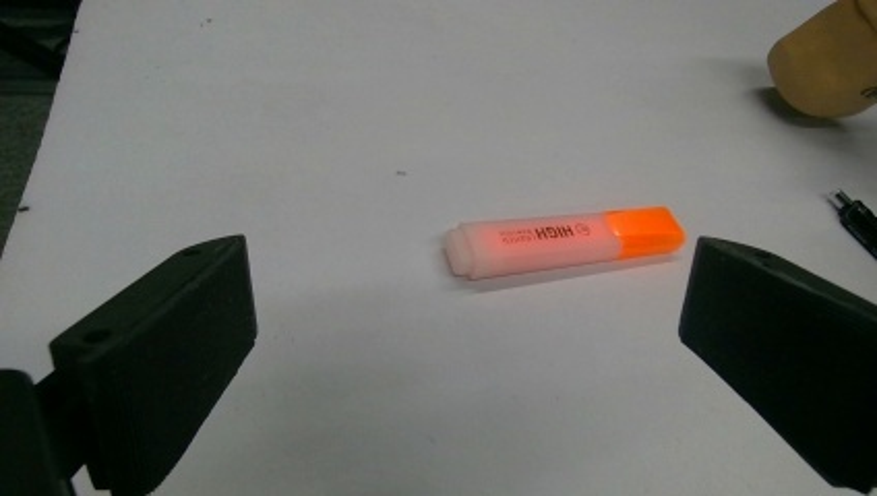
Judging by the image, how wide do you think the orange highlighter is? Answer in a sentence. That'd be about 2.4 cm.
